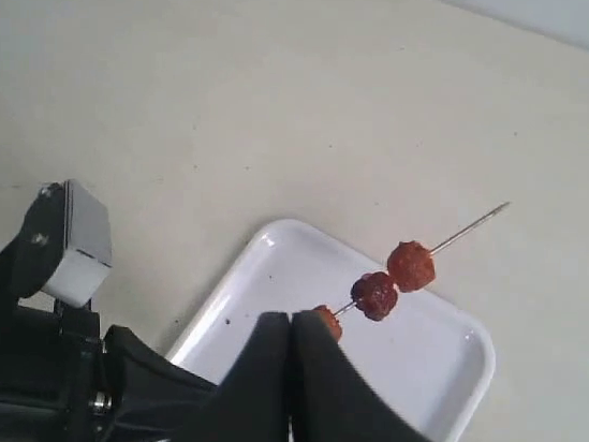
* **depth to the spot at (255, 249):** 41.8 cm
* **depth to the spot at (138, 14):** 60.3 cm
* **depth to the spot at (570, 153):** 39.1 cm
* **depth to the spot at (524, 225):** 37.7 cm
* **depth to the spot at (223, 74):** 52.4 cm
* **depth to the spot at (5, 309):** 23.2 cm
